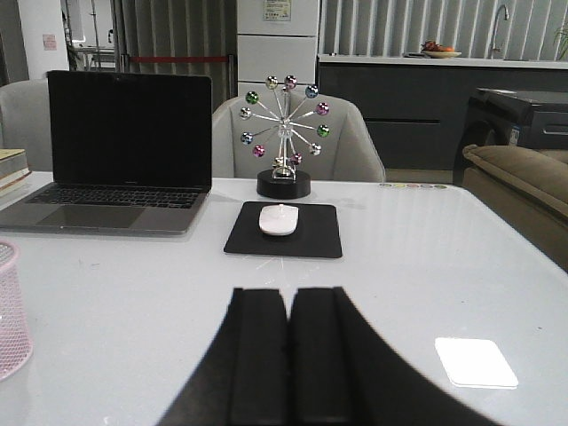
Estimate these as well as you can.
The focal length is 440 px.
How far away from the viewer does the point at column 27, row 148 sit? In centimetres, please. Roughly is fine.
120 cm
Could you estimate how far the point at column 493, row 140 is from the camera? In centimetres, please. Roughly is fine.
197 cm
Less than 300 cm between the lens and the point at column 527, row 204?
Yes
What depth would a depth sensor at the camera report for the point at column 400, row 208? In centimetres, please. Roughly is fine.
79 cm
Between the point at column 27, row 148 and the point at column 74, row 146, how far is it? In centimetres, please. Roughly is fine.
48 cm
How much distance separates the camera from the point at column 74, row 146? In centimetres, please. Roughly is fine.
83 cm
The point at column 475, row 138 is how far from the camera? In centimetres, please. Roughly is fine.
209 cm
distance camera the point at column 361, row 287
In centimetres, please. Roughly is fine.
53 cm
